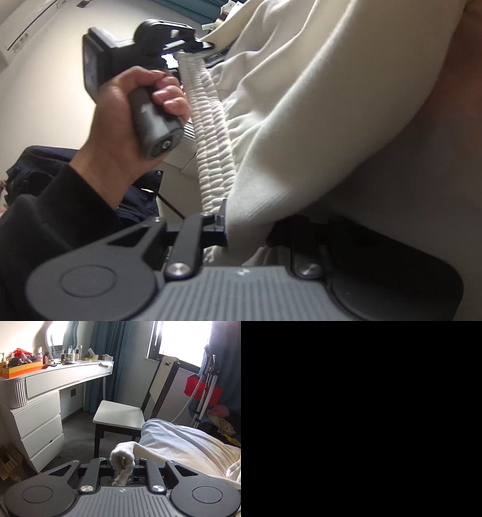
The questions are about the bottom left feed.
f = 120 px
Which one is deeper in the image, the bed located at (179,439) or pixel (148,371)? Pixel (148,371)
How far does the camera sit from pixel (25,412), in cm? 54.0 cm
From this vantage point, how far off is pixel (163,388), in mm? 731 mm
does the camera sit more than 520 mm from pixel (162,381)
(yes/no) Yes
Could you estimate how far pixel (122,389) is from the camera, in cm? 163.4 cm
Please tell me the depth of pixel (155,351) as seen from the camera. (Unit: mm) 1363 mm
